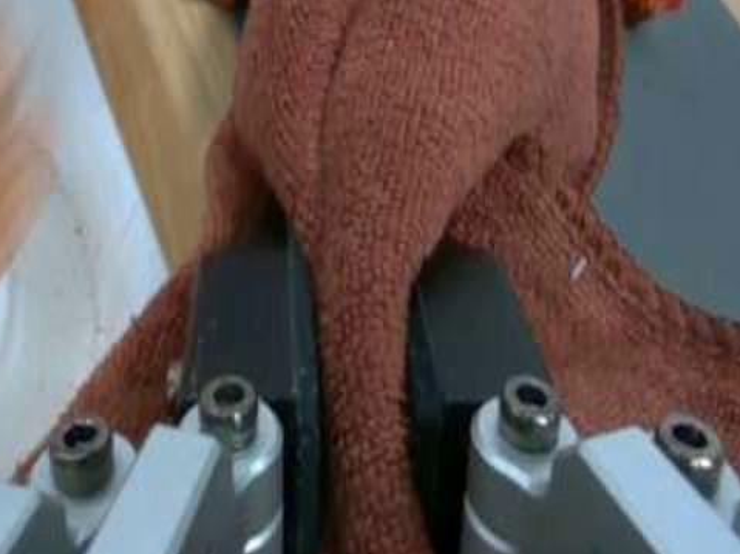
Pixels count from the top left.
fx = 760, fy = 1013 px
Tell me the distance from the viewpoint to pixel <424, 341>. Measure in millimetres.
Roughly 100 millimetres
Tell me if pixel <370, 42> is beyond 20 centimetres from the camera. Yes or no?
No
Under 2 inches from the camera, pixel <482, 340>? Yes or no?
No
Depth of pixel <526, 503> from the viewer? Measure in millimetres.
Roughly 83 millimetres
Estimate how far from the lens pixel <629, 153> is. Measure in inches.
Roughly 11.1 inches
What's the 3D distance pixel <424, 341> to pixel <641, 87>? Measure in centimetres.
Roughly 25.4 centimetres
